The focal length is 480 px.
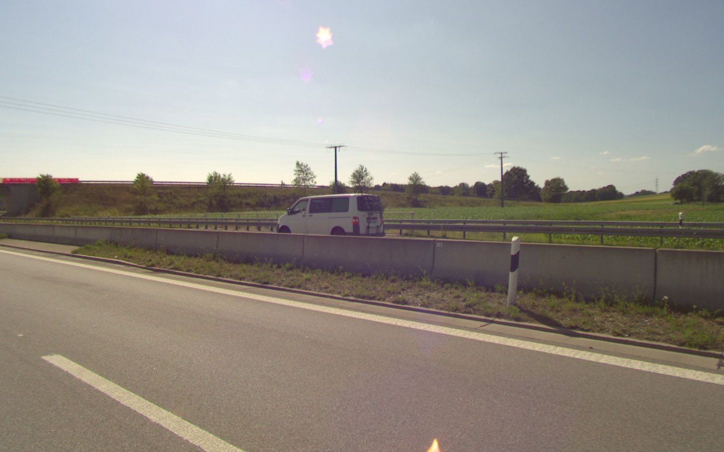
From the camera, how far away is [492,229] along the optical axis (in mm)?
22022

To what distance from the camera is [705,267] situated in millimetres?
6459

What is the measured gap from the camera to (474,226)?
2241cm

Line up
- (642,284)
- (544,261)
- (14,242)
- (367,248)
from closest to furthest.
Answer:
(642,284) < (544,261) < (367,248) < (14,242)

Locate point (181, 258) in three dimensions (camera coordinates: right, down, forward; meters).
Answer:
(-5.16, 0.90, 13.70)

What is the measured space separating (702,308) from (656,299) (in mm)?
501

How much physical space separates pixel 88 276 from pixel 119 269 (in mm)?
1244

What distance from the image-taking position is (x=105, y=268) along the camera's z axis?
12956 millimetres

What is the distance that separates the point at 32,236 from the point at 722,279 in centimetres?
2712

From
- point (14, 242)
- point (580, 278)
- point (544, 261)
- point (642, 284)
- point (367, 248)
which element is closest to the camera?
point (642, 284)

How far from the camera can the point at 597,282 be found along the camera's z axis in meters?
7.18

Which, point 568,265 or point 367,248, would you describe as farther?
point 367,248

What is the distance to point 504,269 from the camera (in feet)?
26.6

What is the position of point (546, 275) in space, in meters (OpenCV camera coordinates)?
(2.85, 0.74, 7.65)

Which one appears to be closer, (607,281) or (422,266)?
(607,281)

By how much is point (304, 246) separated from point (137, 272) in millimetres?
4366

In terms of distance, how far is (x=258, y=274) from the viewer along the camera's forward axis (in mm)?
10925

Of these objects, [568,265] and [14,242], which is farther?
[14,242]

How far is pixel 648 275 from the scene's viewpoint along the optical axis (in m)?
6.84

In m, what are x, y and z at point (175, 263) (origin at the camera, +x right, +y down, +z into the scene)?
(-4.99, 0.97, 12.78)

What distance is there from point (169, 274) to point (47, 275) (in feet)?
9.48

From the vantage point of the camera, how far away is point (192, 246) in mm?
14180

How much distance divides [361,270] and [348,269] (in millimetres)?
353
